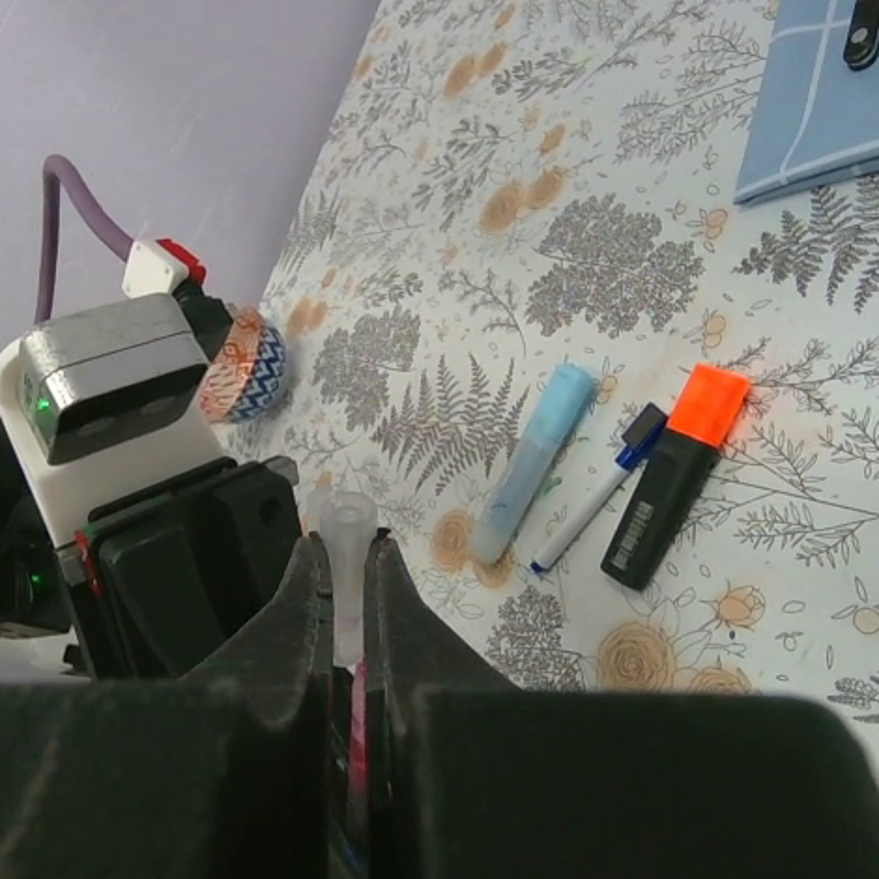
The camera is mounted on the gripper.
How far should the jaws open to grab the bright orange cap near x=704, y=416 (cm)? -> 2.5
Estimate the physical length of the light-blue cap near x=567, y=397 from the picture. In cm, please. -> 4.3
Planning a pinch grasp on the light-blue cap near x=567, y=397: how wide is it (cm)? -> 2.4
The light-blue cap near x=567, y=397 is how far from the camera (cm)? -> 38.8
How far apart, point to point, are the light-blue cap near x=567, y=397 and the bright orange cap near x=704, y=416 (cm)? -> 8.0
